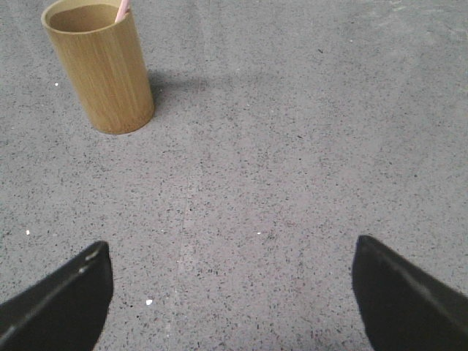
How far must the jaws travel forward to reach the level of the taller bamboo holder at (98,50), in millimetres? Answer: 249
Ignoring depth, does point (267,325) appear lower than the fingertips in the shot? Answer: yes
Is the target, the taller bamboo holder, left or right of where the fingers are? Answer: left
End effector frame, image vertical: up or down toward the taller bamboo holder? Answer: up
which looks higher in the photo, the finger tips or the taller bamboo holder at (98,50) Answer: the taller bamboo holder at (98,50)
